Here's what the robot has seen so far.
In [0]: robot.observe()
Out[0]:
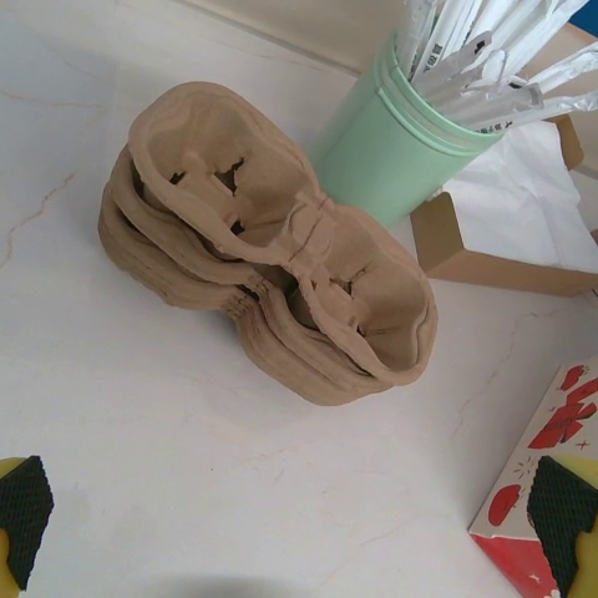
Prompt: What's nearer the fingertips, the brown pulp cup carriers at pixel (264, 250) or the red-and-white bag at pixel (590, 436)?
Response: The brown pulp cup carriers.

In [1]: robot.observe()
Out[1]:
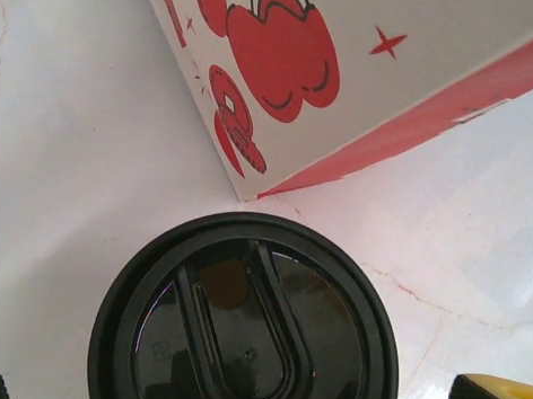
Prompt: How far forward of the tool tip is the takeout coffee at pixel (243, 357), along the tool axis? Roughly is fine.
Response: 0.02 meters.

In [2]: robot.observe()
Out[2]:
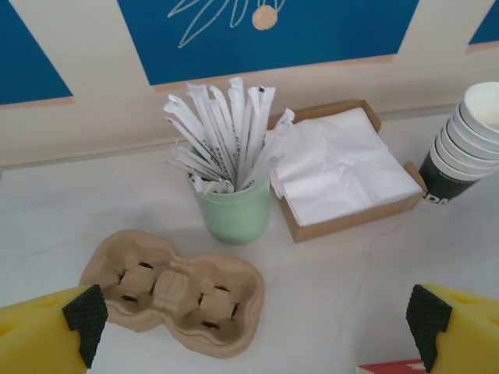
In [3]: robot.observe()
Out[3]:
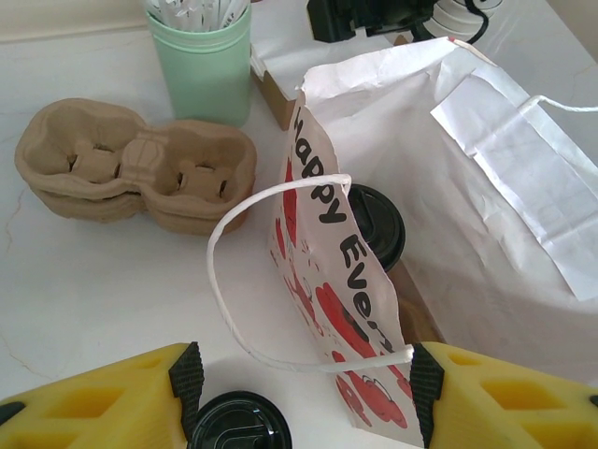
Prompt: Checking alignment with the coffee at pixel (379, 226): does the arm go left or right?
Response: Right.

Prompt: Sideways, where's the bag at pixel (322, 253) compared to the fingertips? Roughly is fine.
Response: 0.01 meters to the right.

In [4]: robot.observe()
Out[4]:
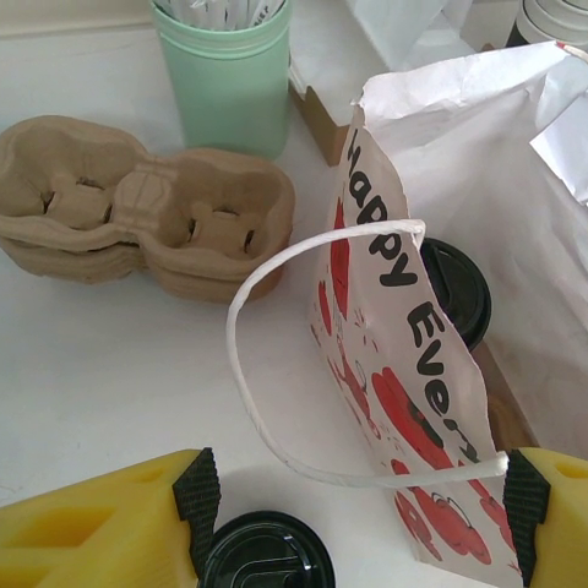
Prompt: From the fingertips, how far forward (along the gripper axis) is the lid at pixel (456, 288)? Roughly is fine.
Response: 0.21 meters.

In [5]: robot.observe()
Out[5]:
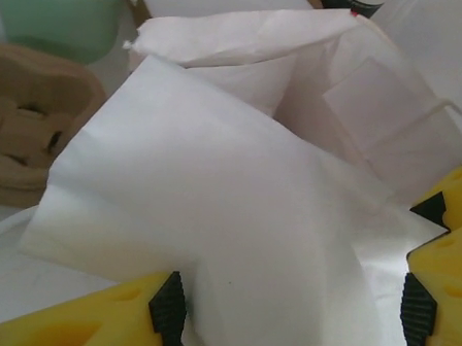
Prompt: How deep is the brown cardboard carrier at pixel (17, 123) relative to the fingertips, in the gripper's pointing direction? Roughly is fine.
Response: 0.22 meters.

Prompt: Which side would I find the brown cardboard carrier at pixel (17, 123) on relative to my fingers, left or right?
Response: Left.

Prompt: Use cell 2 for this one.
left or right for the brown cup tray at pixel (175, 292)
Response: Left.

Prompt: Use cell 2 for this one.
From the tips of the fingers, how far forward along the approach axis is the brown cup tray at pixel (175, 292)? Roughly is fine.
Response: 0.20 meters.

